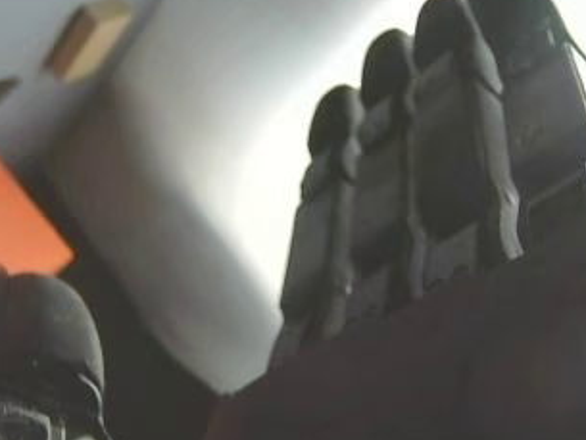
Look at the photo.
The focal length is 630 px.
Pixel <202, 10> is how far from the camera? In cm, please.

about 43.5 centimetres

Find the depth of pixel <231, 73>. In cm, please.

about 45.1 centimetres

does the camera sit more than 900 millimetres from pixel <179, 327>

no

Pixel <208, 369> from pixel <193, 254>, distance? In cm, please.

about 13.6 centimetres

